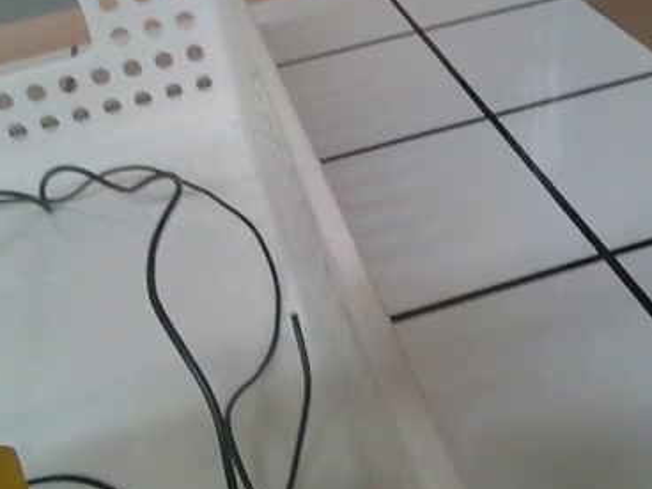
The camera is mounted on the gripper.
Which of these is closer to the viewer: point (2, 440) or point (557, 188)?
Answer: point (2, 440)
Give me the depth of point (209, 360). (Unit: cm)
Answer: 22.9 centimeters
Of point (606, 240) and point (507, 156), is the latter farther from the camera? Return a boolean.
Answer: true
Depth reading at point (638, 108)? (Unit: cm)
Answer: 30.0 centimeters
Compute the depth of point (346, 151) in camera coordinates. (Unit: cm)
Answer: 31.1 centimeters
